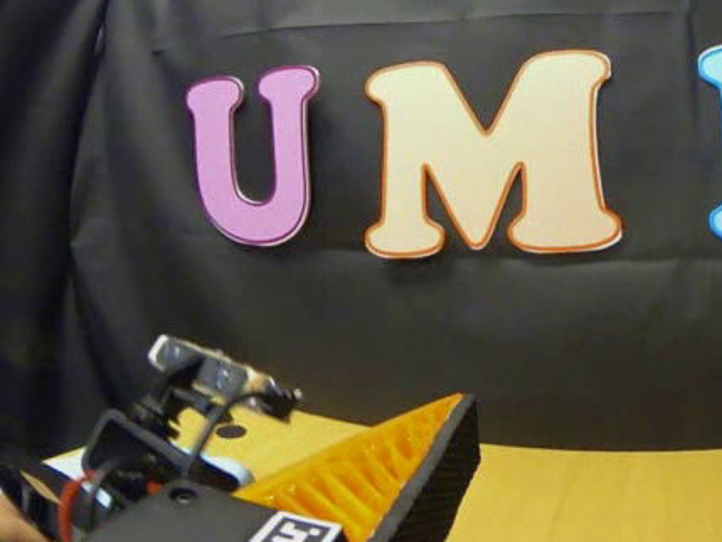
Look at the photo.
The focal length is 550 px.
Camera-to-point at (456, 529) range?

594 millimetres

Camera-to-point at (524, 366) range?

753 millimetres

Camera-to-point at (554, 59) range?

681 millimetres

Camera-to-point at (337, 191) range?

854 millimetres

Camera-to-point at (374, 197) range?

825 millimetres

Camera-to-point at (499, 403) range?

783 millimetres

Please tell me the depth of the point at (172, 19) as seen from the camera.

1014 millimetres

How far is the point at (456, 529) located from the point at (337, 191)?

569 millimetres

